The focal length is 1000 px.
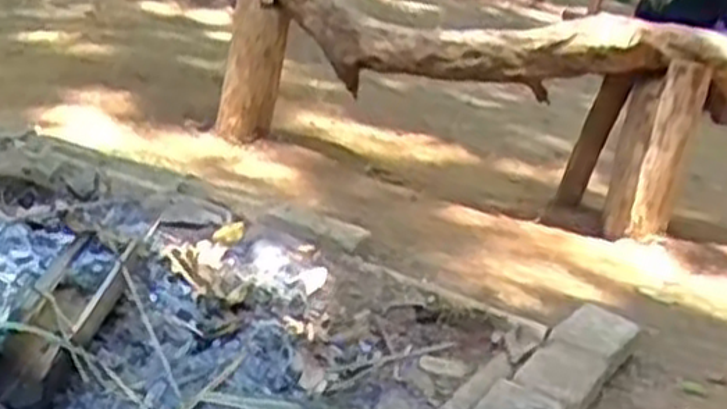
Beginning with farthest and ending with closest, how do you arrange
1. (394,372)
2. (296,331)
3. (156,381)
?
(296,331) → (394,372) → (156,381)

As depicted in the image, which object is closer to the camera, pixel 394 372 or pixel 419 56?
pixel 394 372

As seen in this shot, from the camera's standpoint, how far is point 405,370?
1546 mm

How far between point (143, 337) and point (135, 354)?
35 mm

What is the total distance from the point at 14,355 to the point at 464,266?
1.200 meters

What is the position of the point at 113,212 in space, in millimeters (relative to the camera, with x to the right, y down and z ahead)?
(-527, 16, 2080)

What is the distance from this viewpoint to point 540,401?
147.2cm

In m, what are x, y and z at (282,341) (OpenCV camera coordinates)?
(-0.134, 0.227, 1.655)

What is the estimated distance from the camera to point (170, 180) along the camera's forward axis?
223.2 centimetres

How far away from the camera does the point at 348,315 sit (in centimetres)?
177.1

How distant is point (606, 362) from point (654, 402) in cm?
11.5

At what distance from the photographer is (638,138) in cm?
273.7

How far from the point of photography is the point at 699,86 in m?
2.461

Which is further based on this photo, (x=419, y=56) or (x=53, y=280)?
(x=419, y=56)

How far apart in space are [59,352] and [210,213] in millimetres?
763

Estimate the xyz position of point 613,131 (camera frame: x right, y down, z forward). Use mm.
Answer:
(690, -202, 2805)

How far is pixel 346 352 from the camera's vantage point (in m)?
1.655

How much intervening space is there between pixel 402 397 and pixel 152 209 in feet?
2.827

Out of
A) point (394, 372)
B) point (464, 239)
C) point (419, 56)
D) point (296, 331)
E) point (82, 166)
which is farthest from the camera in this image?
point (419, 56)

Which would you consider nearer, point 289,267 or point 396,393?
point 396,393

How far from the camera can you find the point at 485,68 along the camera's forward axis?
2.729 m

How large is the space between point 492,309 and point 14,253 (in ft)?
2.826

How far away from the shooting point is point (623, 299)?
7.408 feet
